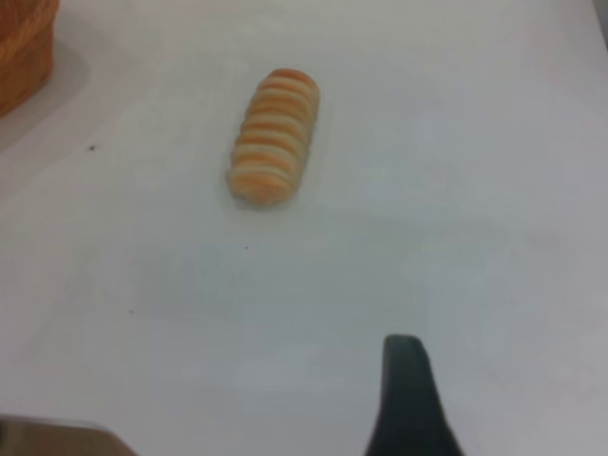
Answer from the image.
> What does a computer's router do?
Forwards data between networks
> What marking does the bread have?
It has lighter and darker bands running across it.
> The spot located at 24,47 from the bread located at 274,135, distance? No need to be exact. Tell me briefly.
Around 0.22 metres, point to point.
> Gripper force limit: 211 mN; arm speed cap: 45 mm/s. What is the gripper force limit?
The gripper force limit is 211 mN.
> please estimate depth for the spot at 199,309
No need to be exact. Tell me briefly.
Roughly 0.45 metres from the viewpoint.
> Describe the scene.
A small, banded bread roll lies on a pale, whitish surface with a few dark specks. Part of a rounded brown object shows in the top left corner. Blurry dark and brown parts, likely the gripper's, reach in from the bottom edge.
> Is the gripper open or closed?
It looks open, with a gap between the blurry parts at the bottom edge.
